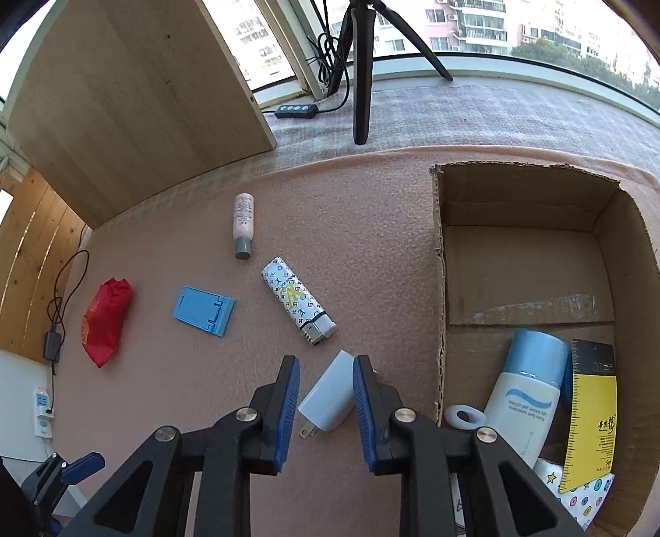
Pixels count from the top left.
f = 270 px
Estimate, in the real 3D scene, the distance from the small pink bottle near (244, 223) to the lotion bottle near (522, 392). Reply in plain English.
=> The distance of the small pink bottle near (244, 223) from the lotion bottle near (522, 392) is about 26.1 centimeters.
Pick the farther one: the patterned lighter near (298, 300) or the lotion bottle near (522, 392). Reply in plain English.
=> Between the patterned lighter near (298, 300) and the lotion bottle near (522, 392), the more distant from the lens is the patterned lighter.
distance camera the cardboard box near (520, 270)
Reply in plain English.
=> The z-distance from the camera to the cardboard box near (520, 270) is 16.4 centimeters.
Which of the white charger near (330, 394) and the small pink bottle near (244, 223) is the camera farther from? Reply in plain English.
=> Measured from the camera, the farther of the white charger near (330, 394) and the small pink bottle near (244, 223) is the small pink bottle.
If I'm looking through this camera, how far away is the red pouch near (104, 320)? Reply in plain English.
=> The red pouch near (104, 320) has a depth from the camera of 25.1 centimeters.
